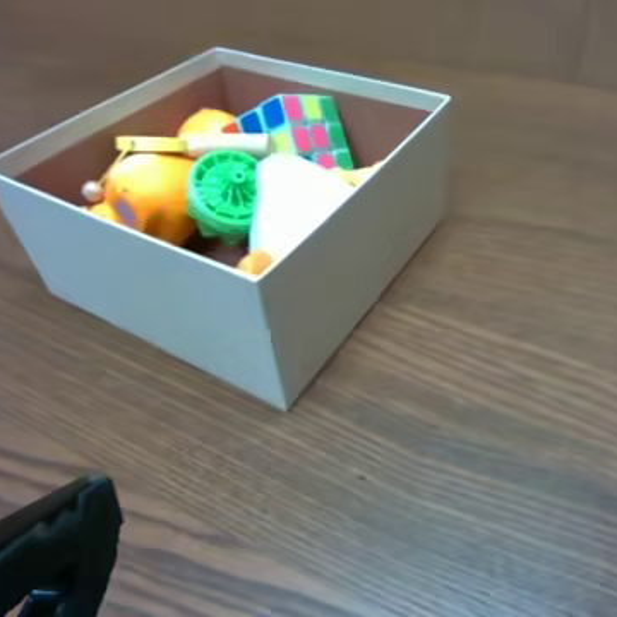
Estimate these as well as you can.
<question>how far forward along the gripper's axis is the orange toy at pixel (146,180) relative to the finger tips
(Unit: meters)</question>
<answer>0.252 m.</answer>
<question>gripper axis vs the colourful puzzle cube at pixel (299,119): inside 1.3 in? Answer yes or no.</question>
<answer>No.</answer>
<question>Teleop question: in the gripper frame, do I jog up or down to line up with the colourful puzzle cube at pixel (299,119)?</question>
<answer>Up.</answer>
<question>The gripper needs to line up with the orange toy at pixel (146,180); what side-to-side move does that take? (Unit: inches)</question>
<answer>5.3 in to the left.</answer>
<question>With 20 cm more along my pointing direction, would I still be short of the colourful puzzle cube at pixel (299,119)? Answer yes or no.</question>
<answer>Yes.</answer>
